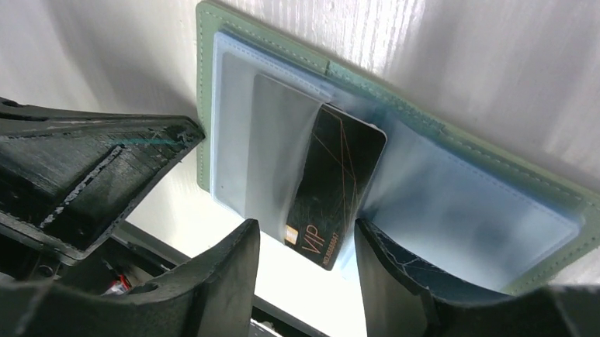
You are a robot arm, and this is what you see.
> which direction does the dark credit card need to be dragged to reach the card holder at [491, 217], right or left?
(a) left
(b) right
(b)
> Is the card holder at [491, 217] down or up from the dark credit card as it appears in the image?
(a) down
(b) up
(a)
